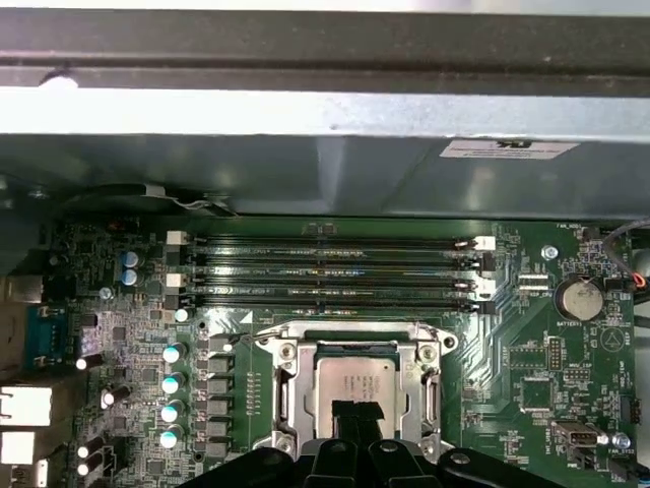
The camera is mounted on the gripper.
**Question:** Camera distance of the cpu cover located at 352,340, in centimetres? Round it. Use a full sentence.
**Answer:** The camera sees the cpu cover located at 352,340 at a depth of 20 centimetres.

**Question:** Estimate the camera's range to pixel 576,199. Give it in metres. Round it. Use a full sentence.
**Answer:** Along the camera's viewing axis, pixel 576,199 is 0.16 metres out.

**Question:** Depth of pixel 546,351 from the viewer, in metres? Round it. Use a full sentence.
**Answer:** Pixel 546,351 appears at a camera distance of 0.20 metres.

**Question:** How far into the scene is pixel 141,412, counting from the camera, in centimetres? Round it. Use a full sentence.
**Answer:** In this image, the depth of pixel 141,412 is roughly 20 centimetres.

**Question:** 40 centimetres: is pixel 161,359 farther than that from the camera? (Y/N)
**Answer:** N

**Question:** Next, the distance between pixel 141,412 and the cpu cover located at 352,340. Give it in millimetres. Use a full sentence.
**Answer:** Taking depth into account, pixel 141,412 and the cpu cover located at 352,340 are 114 millimetres apart.

